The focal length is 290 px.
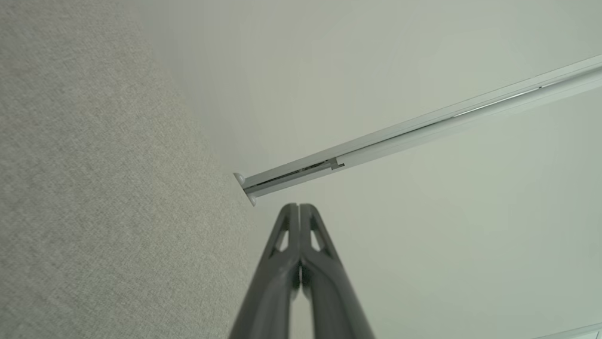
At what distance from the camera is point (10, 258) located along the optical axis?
130 millimetres

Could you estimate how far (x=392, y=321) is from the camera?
1.048 m

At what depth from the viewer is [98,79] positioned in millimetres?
232

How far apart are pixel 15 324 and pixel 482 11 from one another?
2.604ft

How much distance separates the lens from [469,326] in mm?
1050

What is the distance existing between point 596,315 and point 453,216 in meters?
0.809

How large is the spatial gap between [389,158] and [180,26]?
56.2cm

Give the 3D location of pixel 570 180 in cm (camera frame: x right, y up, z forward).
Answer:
(72.7, -2.8, 76.1)

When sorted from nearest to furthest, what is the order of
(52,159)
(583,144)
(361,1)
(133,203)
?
1. (52,159)
2. (133,203)
3. (361,1)
4. (583,144)

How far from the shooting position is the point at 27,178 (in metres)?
0.151

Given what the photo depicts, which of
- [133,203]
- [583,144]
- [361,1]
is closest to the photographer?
[133,203]

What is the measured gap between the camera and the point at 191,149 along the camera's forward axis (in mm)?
334

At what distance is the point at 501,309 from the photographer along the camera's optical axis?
1.000 metres

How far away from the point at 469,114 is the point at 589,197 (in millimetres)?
465

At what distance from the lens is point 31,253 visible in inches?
5.47

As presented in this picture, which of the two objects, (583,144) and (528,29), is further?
(583,144)

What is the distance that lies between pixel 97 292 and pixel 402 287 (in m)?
0.984

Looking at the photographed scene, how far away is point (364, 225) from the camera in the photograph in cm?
85.4

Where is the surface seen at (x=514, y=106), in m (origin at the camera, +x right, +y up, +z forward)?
(0.497, 0.148, 0.678)

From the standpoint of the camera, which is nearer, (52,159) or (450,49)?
(52,159)

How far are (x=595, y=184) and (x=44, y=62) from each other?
44.59 inches

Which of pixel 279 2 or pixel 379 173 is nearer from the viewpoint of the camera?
pixel 279 2

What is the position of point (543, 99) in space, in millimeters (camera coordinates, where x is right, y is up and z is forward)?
(560, 162, 667)
